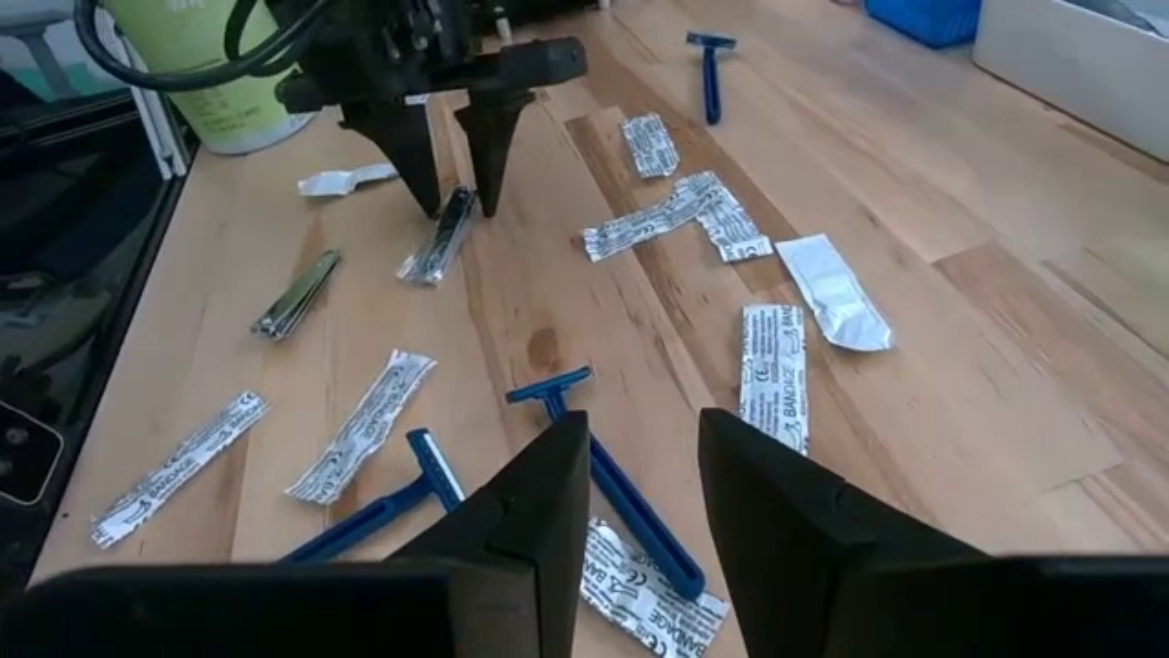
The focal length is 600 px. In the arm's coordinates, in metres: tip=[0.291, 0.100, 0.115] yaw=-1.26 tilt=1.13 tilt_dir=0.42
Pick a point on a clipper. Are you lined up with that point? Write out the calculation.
Clipper: pixel (439, 242)
Where the gripper would land if it went straight down: (713, 638)
Error right in the image ≈ -0.140 m
Error up in the image ≈ 0.236 m
Image right, in the arm's axes = (cos(yaw), sin(yaw)) = (cos(-1.26), sin(-1.26)) = (0.306, -0.952)
Image up, in the arm's axes = (-sin(yaw), cos(yaw)) = (0.952, 0.306)
Move = error right × image right + error up × image up = -0.140 × (0.306, -0.952) + 0.236 × (0.952, 0.306) = (0.182, 0.205) m
New position = tip + move = (0.291, 0.100) + (0.182, 0.205) = (0.473, 0.305) m
Distance to move = √(0.182² + 0.205²) = 0.274 m
Lined up (within 0.02 m)? 0.274 ≥ 0.02, so no
